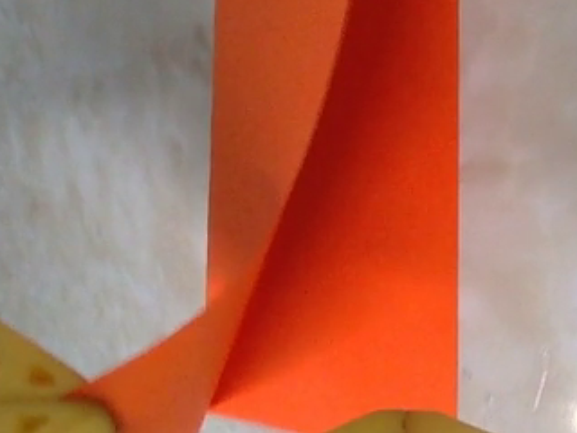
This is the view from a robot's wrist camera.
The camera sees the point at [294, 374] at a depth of 8.6 in.
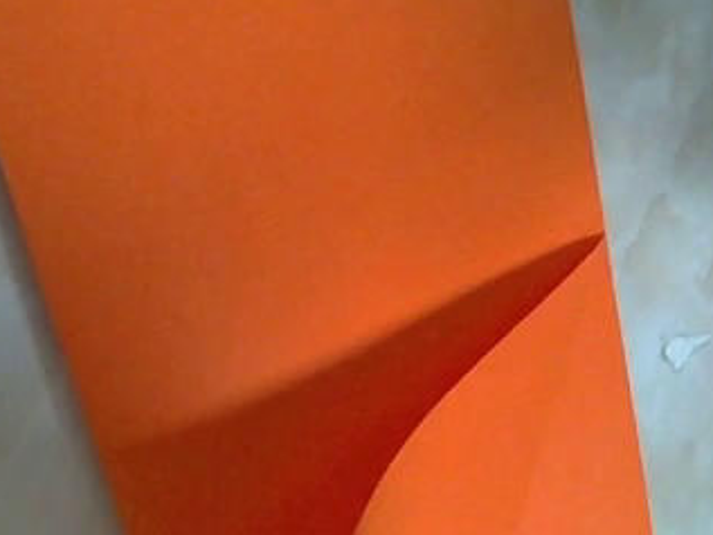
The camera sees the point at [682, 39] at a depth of 6.7 in.
